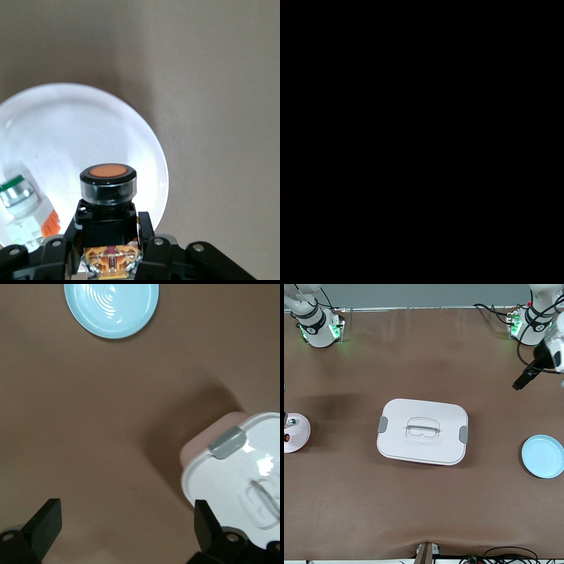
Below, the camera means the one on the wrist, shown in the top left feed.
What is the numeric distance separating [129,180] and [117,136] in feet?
0.30

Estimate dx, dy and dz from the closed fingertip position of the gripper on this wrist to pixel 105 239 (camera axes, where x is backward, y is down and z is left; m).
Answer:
(0.035, -0.003, 0.000)

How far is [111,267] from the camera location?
133 millimetres

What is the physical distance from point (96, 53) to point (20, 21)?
7.2 cm

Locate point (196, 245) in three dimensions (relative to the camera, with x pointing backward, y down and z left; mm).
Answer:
(-111, 52, -27)

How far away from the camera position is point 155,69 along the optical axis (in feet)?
0.68

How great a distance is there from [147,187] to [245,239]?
12.5 centimetres

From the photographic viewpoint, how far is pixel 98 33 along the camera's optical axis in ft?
0.65

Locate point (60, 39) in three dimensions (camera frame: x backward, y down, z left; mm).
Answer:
(-197, -90, 71)

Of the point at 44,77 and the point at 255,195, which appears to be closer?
the point at 44,77

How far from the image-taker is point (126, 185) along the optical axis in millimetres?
125

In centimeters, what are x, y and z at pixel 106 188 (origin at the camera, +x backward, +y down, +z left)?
(-12.1, 2.6, 1.8)

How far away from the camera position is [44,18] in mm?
193

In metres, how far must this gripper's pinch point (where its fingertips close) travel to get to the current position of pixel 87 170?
0.05

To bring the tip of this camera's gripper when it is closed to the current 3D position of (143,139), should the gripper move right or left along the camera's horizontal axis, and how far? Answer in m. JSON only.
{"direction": "right", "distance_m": 0.023}

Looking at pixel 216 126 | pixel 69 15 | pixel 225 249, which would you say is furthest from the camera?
pixel 225 249

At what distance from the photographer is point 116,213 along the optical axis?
12.9 cm

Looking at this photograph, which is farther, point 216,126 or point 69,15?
point 216,126

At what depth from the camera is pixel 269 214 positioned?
0.24m

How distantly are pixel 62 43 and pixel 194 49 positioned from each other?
0.388ft

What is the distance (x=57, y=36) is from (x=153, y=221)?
0.20 metres

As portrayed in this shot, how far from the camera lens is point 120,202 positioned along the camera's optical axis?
0.412 feet

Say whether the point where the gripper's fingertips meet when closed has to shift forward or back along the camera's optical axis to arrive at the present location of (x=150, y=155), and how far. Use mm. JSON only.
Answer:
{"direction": "forward", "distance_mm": 54}

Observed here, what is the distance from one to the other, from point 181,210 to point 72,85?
6.46 inches

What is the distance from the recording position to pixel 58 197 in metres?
0.22

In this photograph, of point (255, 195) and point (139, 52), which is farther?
point (255, 195)

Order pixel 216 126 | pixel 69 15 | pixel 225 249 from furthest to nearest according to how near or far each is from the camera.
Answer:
1. pixel 225 249
2. pixel 216 126
3. pixel 69 15
